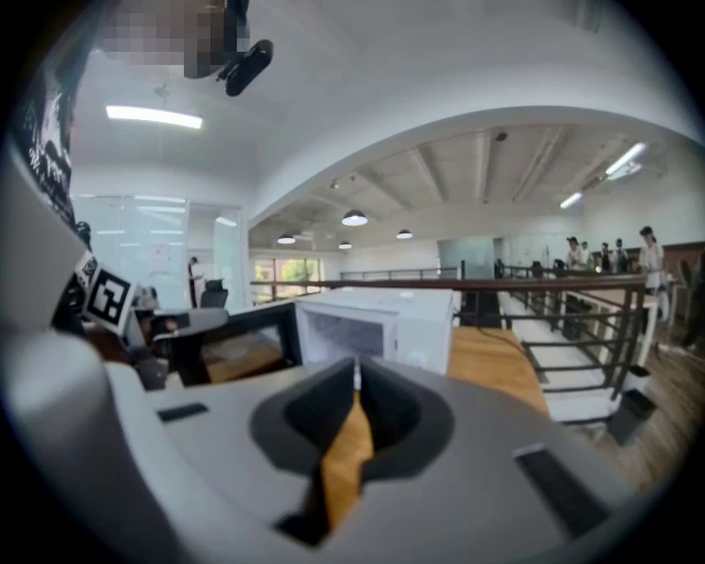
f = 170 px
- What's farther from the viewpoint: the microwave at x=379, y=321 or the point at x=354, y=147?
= point at x=354, y=147
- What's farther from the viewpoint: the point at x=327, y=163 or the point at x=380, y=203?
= point at x=380, y=203
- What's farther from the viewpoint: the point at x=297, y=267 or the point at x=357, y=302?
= point at x=297, y=267
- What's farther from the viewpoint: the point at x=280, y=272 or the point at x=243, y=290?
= point at x=280, y=272
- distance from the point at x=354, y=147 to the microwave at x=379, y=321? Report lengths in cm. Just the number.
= 157
